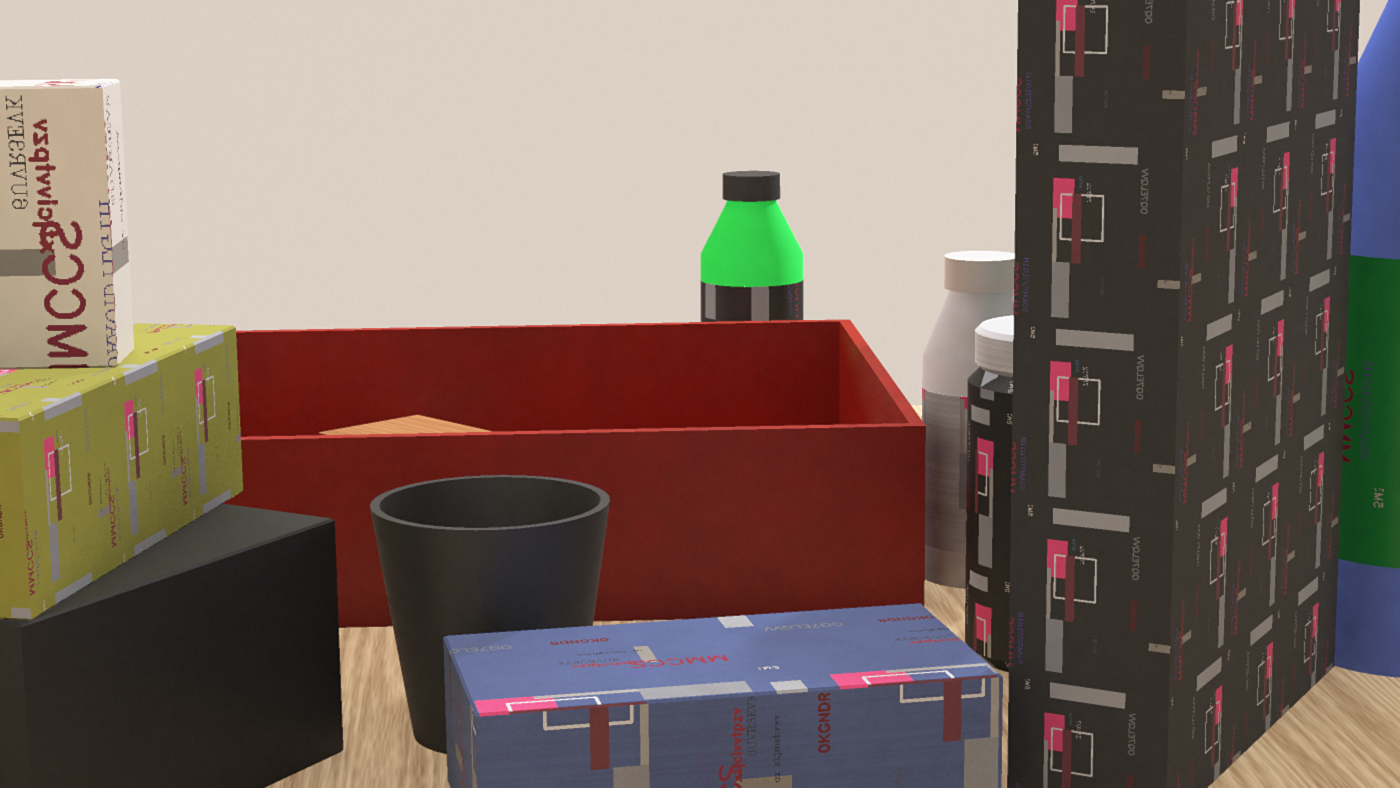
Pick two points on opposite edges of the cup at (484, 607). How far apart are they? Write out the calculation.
Real size ≈ 6.8 cm
Edges: (393, 625), (597, 586)
Apparent size = √((597 − 393)² + (625 − 586)²) = 208 px
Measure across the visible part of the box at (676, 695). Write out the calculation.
Real size ≈ 16.8 cm
Edges: (445, 695), (1002, 695)
Apparent size = 1002 − 445 = 557 px
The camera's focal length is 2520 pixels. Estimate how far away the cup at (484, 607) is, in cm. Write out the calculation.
Depth = focal length × real size / apparent size = 2520 × 6.8 / 208 = 82.4 cm
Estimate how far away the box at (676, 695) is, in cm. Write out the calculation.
Depth = focal length × real size / apparent size = 2520 × 16.8 / 557 = 76.0 cm
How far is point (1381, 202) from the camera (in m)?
0.87
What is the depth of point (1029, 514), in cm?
75.6
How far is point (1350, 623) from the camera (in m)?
0.90
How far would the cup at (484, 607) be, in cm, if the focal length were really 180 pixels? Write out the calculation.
Depth = focal length × real size / apparent size = 180 × 6.8 / 208 = 5.9 cm
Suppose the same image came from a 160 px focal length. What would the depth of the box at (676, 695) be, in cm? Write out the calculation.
Depth = focal length × real size / apparent size = 160 × 16.8 / 557 = 4.8 cm
